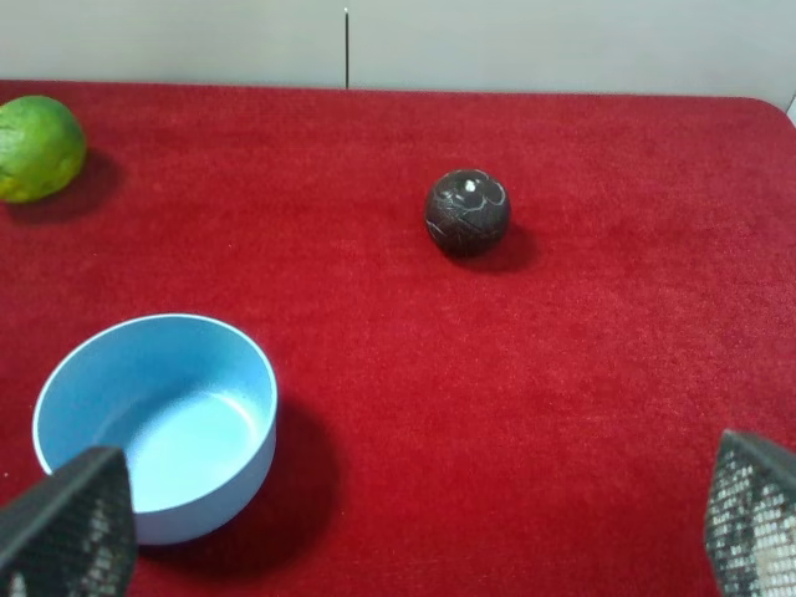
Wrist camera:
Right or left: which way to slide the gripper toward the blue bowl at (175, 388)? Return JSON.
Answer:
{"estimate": "left"}
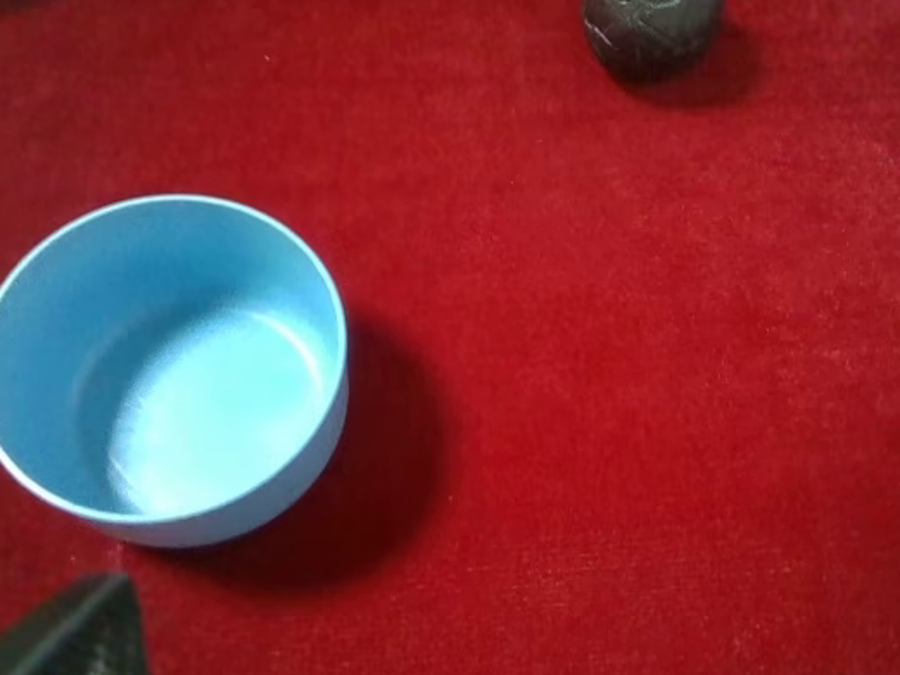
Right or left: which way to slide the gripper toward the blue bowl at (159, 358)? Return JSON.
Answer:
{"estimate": "left"}
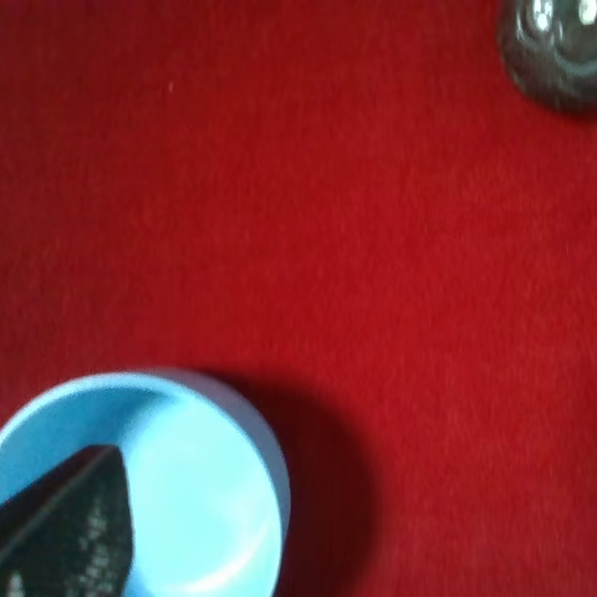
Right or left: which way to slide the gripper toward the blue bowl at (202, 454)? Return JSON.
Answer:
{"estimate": "left"}
